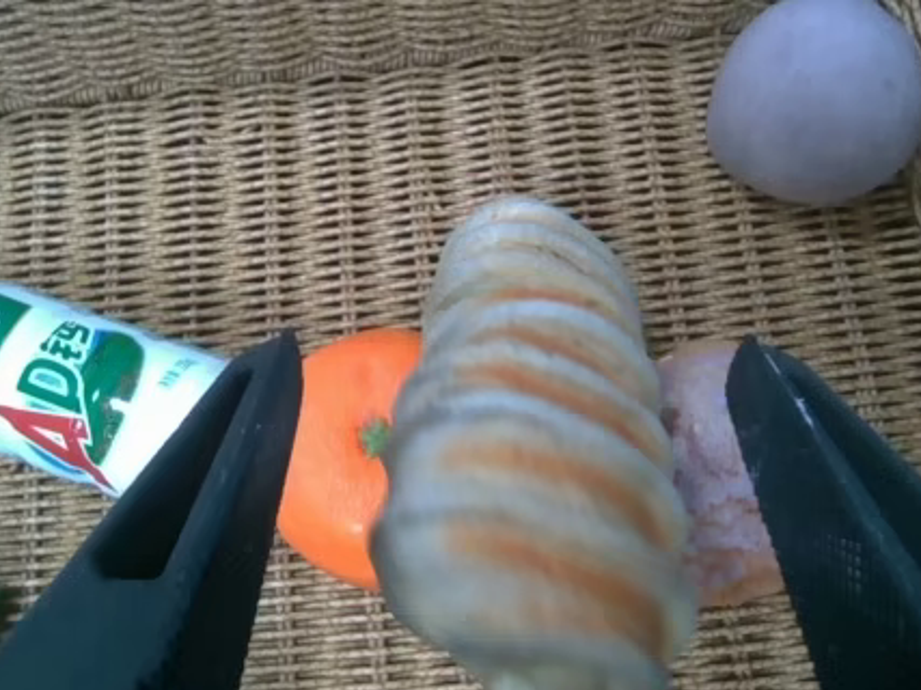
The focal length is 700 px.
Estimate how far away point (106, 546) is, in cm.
8.1
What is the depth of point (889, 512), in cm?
8.9
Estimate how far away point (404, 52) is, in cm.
26.7
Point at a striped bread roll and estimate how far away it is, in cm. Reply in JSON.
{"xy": [535, 537], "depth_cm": 13.3}
